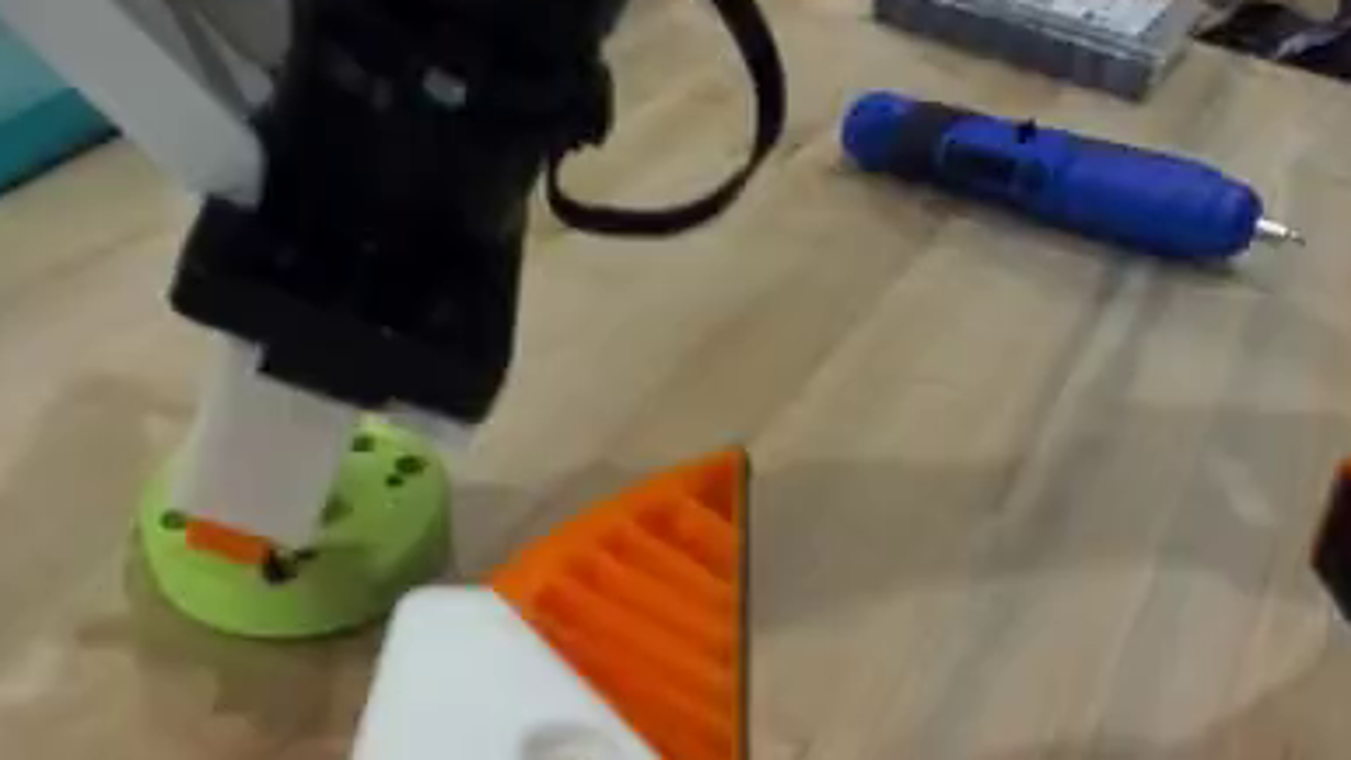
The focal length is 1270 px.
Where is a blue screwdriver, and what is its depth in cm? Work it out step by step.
Location: (1139, 197)
Edges: (846, 133), (1296, 234)
Size in pixels = sqrt((1296 - 846)^2 + (234 - 133)^2) = 461 px
Actual size ≈ 23.2 cm
Distance = focal length * actual size / size in pixels = 1270 * 23.2 / 461 = 63.9 cm
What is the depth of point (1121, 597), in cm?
42.5
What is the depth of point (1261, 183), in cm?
71.1
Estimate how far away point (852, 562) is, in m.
0.422
